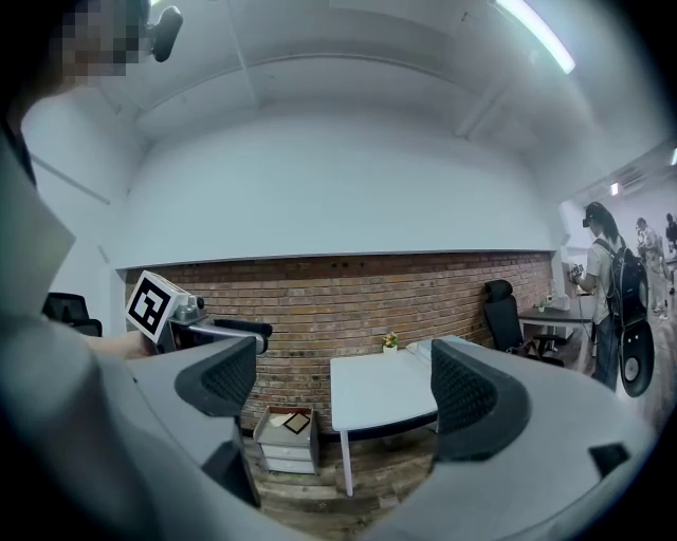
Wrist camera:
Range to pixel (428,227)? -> ~101.9cm
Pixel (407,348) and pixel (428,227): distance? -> ~83.5cm
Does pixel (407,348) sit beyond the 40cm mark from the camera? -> yes
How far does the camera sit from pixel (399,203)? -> ~103.6cm
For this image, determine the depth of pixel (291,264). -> ~106.1cm
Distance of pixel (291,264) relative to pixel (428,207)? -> ~106.9cm
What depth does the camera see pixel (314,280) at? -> ~105.2cm
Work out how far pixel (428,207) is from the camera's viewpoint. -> ~105.0cm
